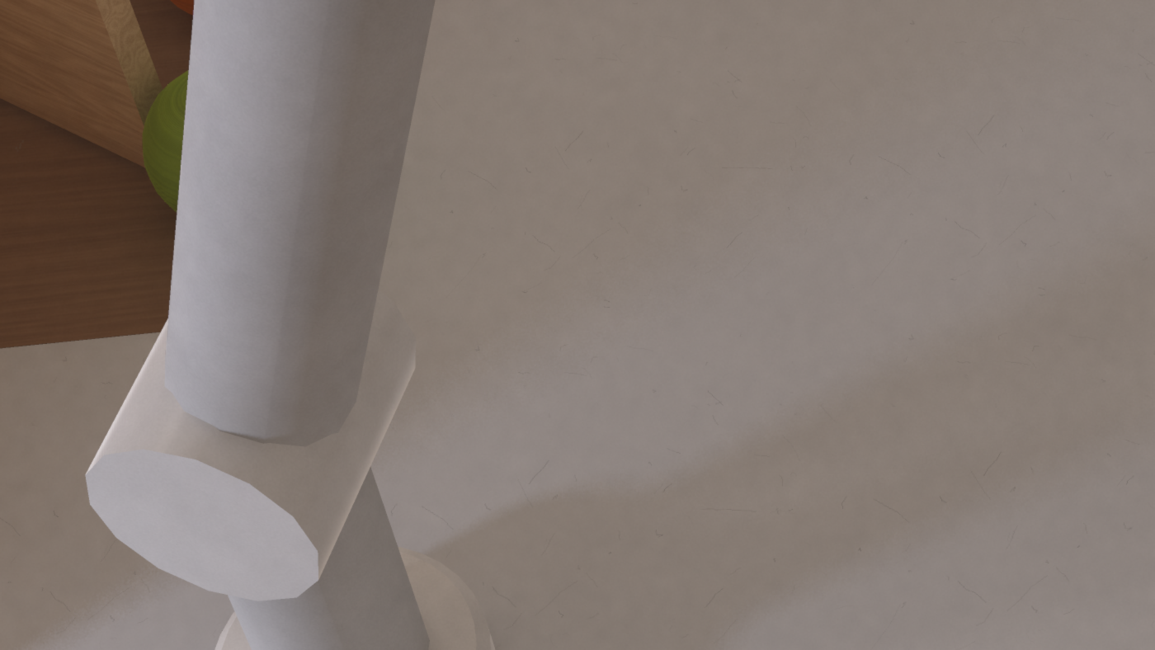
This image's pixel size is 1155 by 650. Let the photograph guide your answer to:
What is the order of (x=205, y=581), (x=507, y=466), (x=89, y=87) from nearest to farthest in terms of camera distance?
(x=205, y=581)
(x=507, y=466)
(x=89, y=87)

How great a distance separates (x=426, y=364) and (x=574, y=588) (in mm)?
116

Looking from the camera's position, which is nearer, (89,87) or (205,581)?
(205,581)

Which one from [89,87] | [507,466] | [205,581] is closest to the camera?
[205,581]

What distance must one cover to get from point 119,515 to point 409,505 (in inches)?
7.82

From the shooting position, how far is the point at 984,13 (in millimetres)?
1058

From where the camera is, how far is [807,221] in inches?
39.54

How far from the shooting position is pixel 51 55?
1.043 meters

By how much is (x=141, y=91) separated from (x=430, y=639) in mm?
273

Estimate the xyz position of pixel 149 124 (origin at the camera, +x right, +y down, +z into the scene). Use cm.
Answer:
(-15.9, -7.4, 101.5)

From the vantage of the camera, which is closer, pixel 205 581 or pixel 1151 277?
pixel 205 581

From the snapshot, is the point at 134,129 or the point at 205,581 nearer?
the point at 205,581

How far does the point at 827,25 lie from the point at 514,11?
5.00 inches

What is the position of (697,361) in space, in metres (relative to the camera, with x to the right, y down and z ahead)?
(0.043, 0.013, 0.971)

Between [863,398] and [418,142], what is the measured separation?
0.216 m

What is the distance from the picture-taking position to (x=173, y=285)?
0.703 meters

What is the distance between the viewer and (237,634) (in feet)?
2.895

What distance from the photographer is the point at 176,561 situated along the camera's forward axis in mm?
773

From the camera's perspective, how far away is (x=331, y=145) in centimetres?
62.3

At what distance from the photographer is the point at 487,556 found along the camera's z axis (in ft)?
3.053

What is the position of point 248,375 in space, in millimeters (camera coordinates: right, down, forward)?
(-85, 13, 705)

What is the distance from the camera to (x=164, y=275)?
3.387 feet

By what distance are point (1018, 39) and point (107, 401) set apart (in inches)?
14.59
